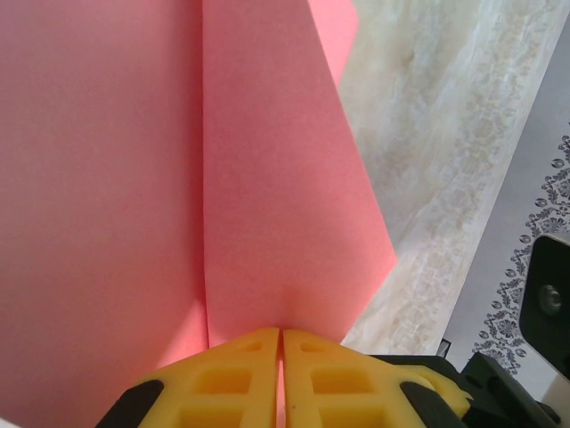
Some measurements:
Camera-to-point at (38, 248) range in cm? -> 6.8
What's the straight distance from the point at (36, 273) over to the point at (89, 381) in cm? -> 3.3
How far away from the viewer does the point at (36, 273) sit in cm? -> 6.9
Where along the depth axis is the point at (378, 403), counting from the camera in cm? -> 5.7
